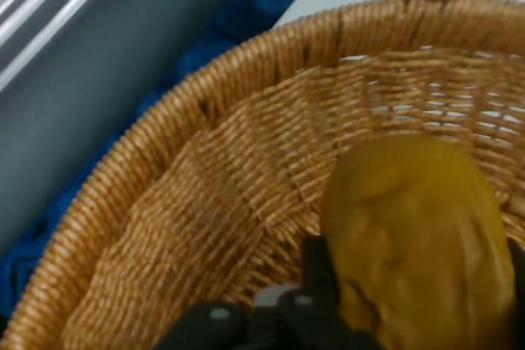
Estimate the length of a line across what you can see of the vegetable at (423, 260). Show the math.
True size ≈ 3.8 cm
Edge pixels: (335, 267), (511, 255)
Size in pixels = sqrt((511 - 335)^2 + (267 - 255)^2) = 176 px
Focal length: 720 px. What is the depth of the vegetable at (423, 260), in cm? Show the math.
Distance from the camera = focal length * true size / size in pixels = 720 * 3.8 / 176 = 15.5 cm
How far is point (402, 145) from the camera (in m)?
0.175
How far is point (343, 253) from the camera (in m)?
0.160
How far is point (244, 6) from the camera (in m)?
0.589
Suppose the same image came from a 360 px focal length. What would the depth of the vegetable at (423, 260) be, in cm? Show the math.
Distance from the camera = focal length * true size / size in pixels = 360 * 3.8 / 176 = 7.8 cm
